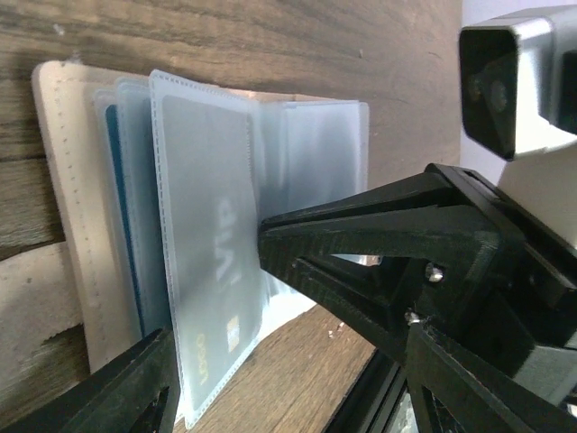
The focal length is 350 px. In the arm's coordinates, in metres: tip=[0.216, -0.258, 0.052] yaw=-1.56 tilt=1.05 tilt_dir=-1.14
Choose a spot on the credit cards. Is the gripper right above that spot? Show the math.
Credit cards: at (212, 262)
Spot straight below the gripper: (212, 326)
Gap right in the image ~ 0.000 m
Gap up in the image ~ 0.021 m
Image right, in the arm's axes = (cos(yaw), sin(yaw)) = (cos(-1.56), sin(-1.56)) = (0.011, -1.000)
Image up, in the arm's axes = (-sin(yaw), cos(yaw)) = (1.000, 0.011)
Move = gap right * image right + gap up * image up = 0.000 * (0.011, -1.000) + 0.021 * (1.000, 0.011) = (0.021, 0.000) m
Target = tip + move = (0.216, -0.258) + (0.021, 0.000) = (0.237, -0.258) m
Distance to move = sqrt(0.021**2 + 0.000**2) = 0.021 m
Lined up (within 0.02 m)? 0.021 >= 0.02, so no
